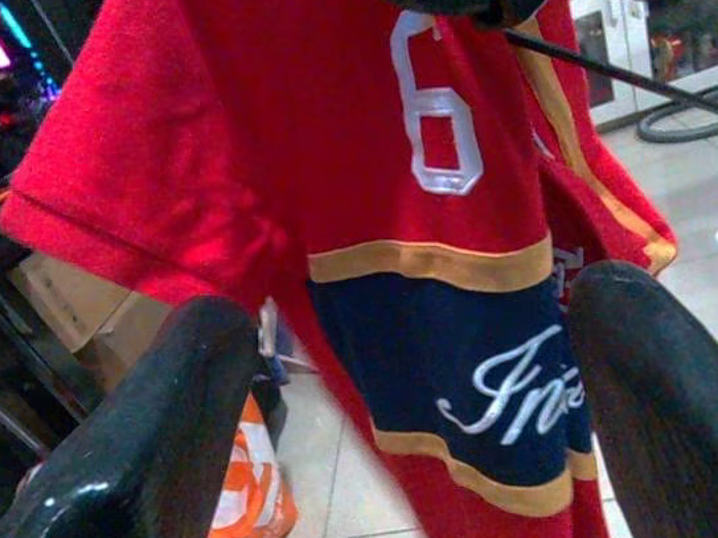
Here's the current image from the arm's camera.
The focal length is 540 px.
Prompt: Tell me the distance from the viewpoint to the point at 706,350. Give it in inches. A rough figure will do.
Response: Depth: 3 inches.

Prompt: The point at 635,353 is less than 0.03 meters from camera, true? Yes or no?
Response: No.

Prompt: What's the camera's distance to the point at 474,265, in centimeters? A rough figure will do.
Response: About 22 centimeters.

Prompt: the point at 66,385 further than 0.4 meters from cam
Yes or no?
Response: Yes.

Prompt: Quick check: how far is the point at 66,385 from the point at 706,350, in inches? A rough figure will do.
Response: The distance is about 45 inches.

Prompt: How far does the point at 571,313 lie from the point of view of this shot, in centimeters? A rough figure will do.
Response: Maybe 10 centimeters.

